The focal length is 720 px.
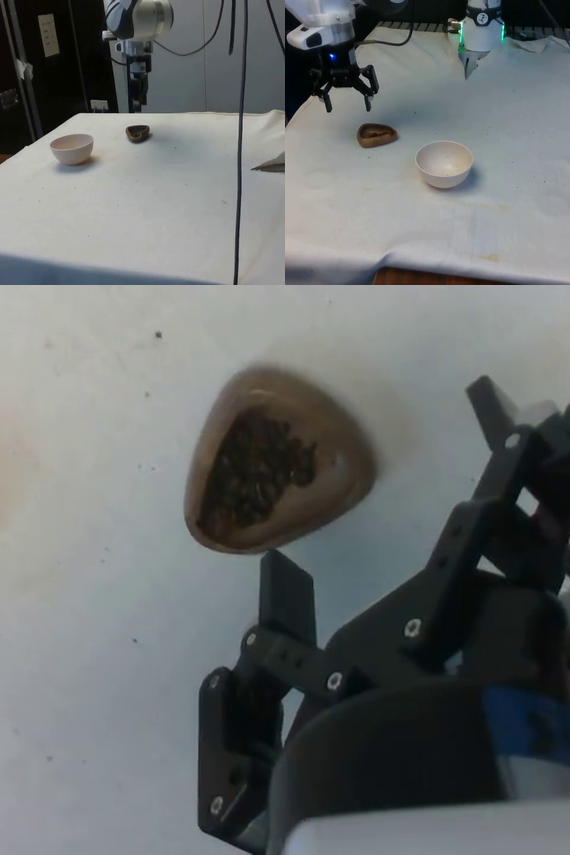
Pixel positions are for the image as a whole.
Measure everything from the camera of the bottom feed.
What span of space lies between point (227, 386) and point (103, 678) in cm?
21.3

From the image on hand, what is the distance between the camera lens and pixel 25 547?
1.247 ft

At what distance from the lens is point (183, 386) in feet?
1.040

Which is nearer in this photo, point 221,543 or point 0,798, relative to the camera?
point 221,543

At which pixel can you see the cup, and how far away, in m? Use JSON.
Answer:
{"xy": [275, 460], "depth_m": 0.330}

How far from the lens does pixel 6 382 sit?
321 millimetres

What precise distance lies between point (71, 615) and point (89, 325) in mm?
172

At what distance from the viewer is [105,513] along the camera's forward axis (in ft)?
1.191

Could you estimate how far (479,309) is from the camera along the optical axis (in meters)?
0.288

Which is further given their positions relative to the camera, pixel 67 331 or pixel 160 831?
pixel 160 831

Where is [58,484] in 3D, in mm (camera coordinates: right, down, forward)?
(-110, -42, 354)

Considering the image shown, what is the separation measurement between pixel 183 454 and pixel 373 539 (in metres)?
0.103

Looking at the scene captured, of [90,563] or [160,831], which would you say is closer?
[90,563]

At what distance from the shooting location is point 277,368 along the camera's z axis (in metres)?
0.309

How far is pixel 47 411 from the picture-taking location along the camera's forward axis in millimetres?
329

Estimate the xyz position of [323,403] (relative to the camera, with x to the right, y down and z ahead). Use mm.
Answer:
(17, -72, 314)

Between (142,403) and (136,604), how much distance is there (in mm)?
124

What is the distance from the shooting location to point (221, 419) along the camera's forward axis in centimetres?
31.1
